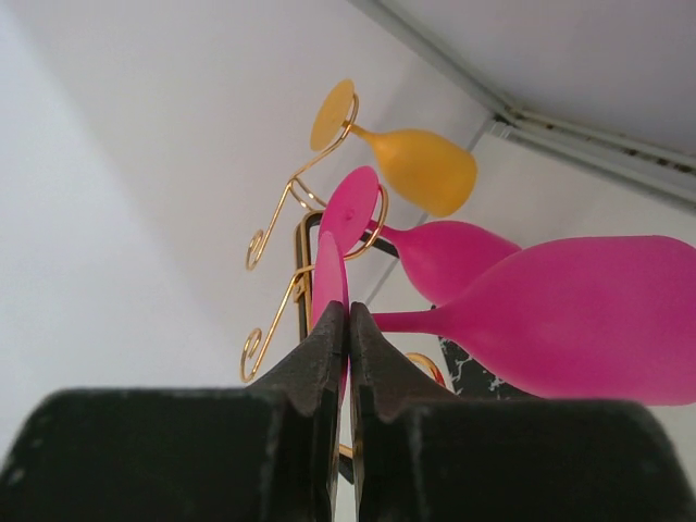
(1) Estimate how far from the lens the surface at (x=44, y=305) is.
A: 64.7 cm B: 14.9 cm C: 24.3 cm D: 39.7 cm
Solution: A
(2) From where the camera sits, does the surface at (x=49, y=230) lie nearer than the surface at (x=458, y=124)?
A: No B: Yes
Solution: B
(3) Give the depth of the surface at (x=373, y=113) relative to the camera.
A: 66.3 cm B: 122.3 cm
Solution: A
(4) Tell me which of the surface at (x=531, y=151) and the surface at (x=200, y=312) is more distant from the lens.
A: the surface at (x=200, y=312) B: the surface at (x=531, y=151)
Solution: A
